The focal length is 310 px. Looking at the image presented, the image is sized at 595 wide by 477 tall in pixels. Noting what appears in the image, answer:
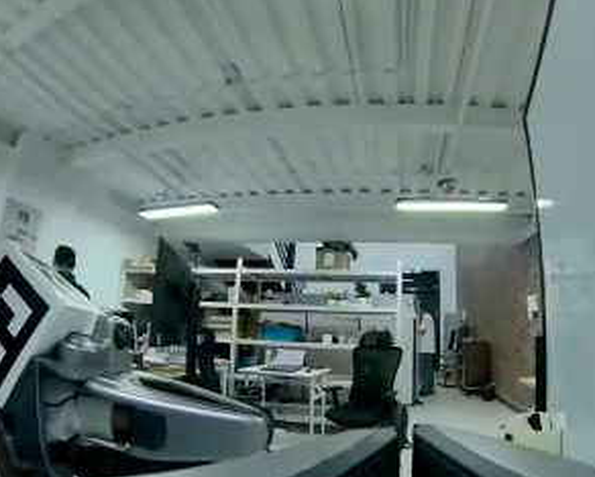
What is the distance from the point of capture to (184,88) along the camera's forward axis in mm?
2094

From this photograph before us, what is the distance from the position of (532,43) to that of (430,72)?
23.18 inches

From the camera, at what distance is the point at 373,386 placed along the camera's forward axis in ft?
7.134

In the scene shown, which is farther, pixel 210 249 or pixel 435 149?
pixel 210 249

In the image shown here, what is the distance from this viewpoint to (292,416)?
258.2 cm

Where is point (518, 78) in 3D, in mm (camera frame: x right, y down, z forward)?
(1189, -1004, 1407)

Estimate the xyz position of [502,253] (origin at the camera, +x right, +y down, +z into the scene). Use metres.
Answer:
(2.457, 0.133, 3.184)

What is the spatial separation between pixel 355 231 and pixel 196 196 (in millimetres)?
1761

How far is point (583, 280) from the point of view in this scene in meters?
0.307

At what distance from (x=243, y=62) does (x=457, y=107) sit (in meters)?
1.333

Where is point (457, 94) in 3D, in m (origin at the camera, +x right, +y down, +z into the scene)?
(0.924, -0.939, 1.684)

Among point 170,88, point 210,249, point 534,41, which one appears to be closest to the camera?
point 534,41

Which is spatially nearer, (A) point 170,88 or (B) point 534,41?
(B) point 534,41

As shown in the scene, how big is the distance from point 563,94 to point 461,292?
3.863 meters

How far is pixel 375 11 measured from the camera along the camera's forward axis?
4.389 ft

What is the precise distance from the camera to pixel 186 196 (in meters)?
3.555

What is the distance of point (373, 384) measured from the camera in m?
2.180

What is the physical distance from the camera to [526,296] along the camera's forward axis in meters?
2.495

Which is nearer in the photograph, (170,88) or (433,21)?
(433,21)

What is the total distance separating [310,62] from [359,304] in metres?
2.028

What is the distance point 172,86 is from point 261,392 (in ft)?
8.163

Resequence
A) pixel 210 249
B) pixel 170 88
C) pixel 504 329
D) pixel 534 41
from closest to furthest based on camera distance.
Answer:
pixel 534 41 < pixel 170 88 < pixel 504 329 < pixel 210 249

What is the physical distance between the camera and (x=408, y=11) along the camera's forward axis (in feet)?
4.212
